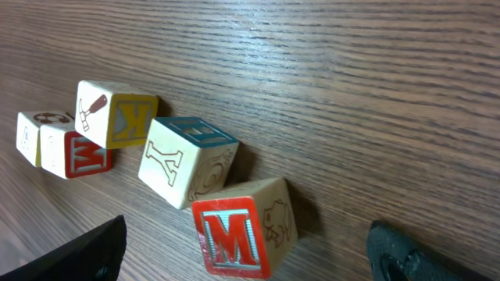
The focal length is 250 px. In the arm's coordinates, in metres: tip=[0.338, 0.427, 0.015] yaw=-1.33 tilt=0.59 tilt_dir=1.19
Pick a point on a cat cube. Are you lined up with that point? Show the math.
Cat cube: pixel (244, 214)
Going straight down, the gripper lands at: (247, 232)
Offset right in the picture ≈ 0.001 m
Offset up in the picture ≈ 0.009 m
Picture right, in the arm's axes = (cos(yaw), sin(yaw)) = (cos(-1.33), sin(-1.33)) = (0.238, -0.971)
Picture up, in the arm's axes = (-sin(yaw), cos(yaw)) = (0.971, 0.238)
Move = offset right · picture right + offset up · picture up = 0.001 · (0.238, -0.971) + 0.009 · (0.971, 0.238) = (0.009, 0.001) m
New position = tip + move = (0.338, 0.427) + (0.009, 0.001) = (0.347, 0.428) m
Distance to move = √(0.009² + 0.001²) = 0.009 m
Lined up (within 0.02 m)? 0.009 < 0.02, so yes
